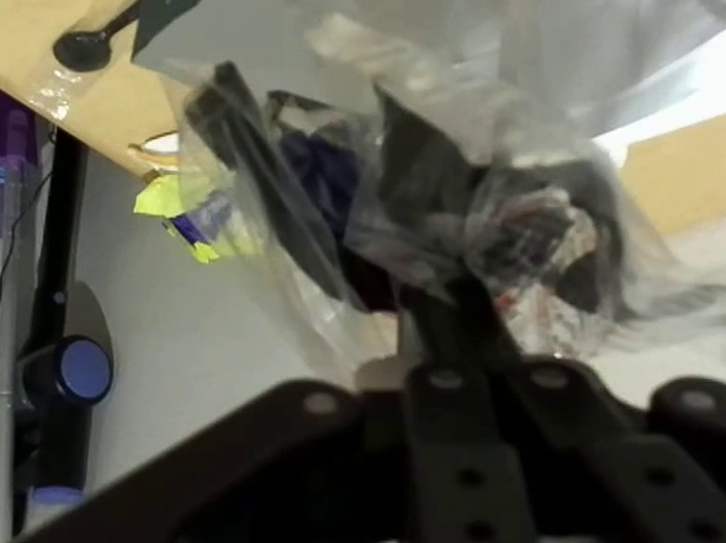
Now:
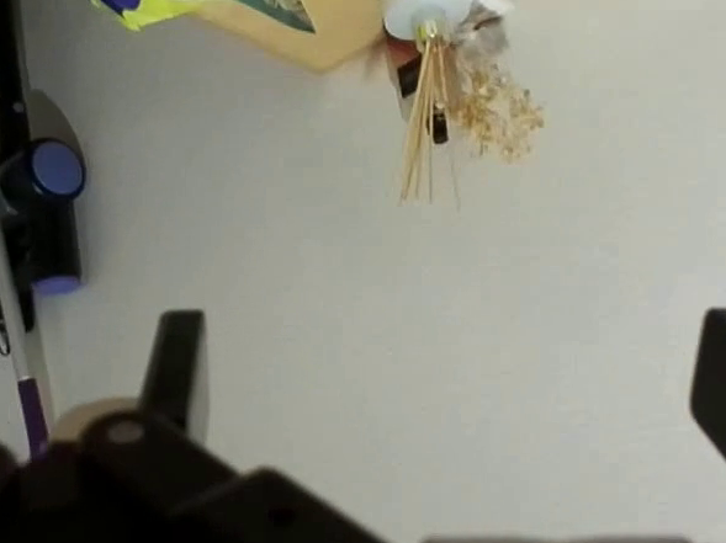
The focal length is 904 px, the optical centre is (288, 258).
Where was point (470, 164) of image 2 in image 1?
hidden
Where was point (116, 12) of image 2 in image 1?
[189, 243]
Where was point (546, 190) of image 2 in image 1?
hidden
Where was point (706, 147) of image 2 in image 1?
out of view
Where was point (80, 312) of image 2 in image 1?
hidden
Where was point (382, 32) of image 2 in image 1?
hidden
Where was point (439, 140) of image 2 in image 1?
hidden
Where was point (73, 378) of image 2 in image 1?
out of view
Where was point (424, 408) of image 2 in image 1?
out of view
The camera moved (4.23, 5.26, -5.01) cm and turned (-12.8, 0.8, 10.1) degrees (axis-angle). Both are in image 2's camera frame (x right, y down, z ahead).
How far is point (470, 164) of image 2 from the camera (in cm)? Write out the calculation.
Match in image 1: hidden, so can't triangulate
Estimated depth ≈ 88.5 cm
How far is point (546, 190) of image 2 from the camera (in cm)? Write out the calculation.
Match in image 1: hidden, so can't triangulate
Estimated depth ≈ 82.7 cm
